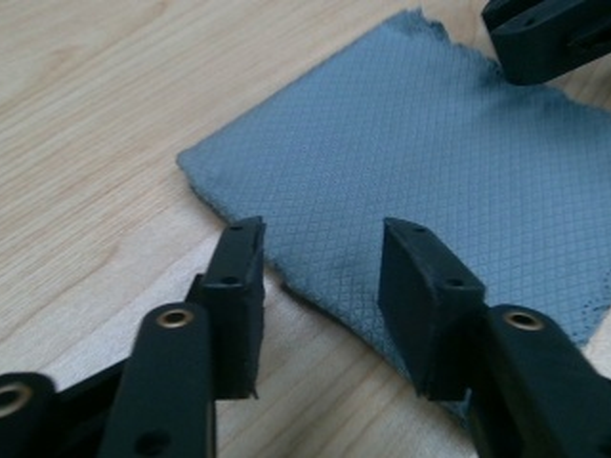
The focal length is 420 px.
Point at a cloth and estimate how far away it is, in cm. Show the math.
Position in the image: (401, 136)
Opposite edges: (297, 81), (605, 311)
Span in the image = √((605 − 297)² + (311 − 81)²) = 384 px
Real span ≈ 12.0 cm
Depth = focal length × real span ÷ span in the image = 420 × 12.0 ÷ 384 = 13.1 cm
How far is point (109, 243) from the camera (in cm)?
12.4
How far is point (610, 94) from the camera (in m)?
0.16
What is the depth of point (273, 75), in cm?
16.3
